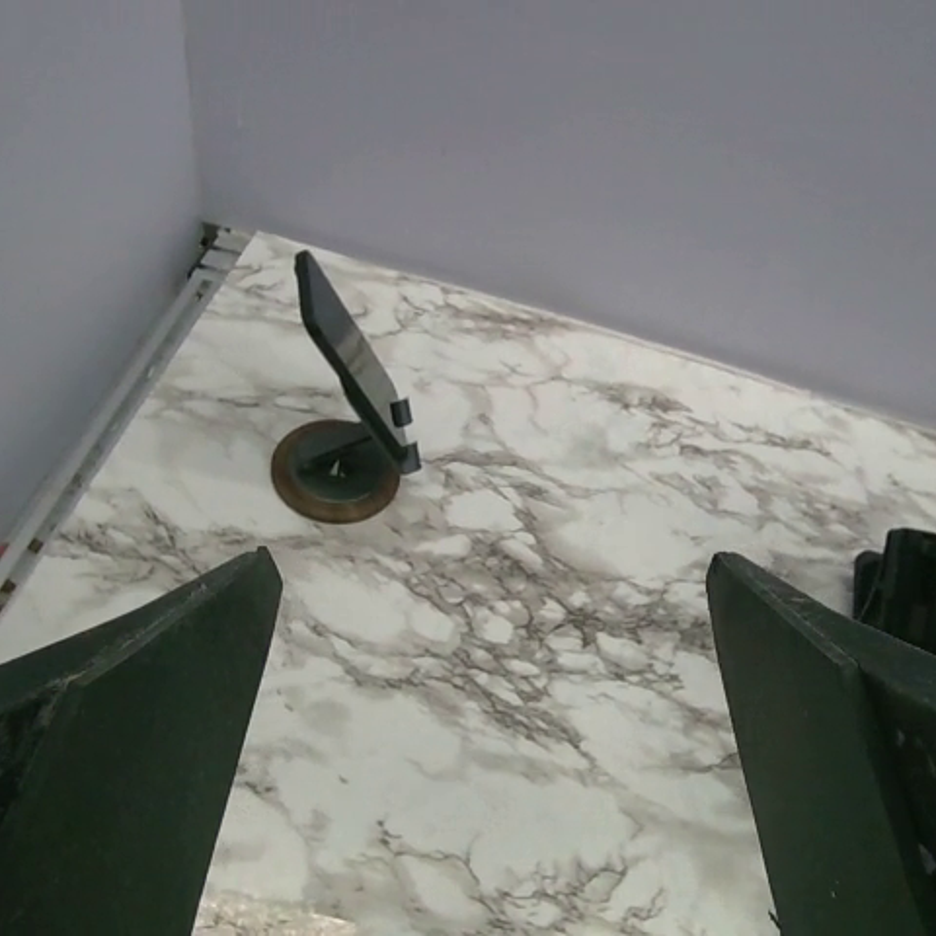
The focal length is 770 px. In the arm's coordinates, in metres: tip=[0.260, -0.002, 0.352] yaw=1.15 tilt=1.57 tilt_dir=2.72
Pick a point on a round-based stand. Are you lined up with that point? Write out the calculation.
Round-based stand: at (334, 476)
Going straight down, the gripper lands at: (352, 912)
Offset right in the image ≈ -0.052 m
Offset up in the image ≈ 0.275 m
Image right, in the arm's axes = (cos(yaw), sin(yaw)) = (cos(1.15), sin(1.15)) = (0.408, 0.913)
Image up, in the arm's axes = (-sin(yaw), cos(yaw)) = (-0.913, 0.408)
Move = offset right * image right + offset up * image up = -0.052 * (0.408, 0.913) + 0.275 * (-0.913, 0.408) = (-0.272, 0.065) m
Goal = tip + move = (0.260, -0.002) + (-0.272, 0.065) = (-0.012, 0.063) m
Length of the move = sqrt((-0.272)^2 + 0.065^2) = 0.280 m
Lined up (within 0.02 m)? 0.280 >= 0.02, so no
